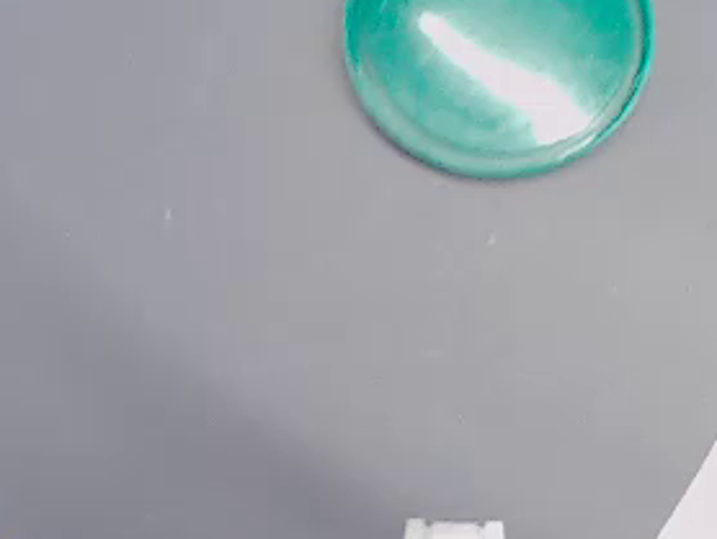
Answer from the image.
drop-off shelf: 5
### Is the surface at (475, 220) more than 5 inches from where the picture was taken? (yes/no)
Yes.

### Is the lid at (496, 37) out past 3.5 inches from the camera? (yes/no)
Yes.

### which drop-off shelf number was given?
shelf 5

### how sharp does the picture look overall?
a bit soft and blurry

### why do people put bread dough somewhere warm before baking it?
the warmth helps the yeast work faster so the dough rises.

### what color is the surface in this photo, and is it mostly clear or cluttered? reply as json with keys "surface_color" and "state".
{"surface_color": "grey", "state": "mostly clear"}

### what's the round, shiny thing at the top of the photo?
it looks like a glossy green dish or lid, partly cut off by the top edge.

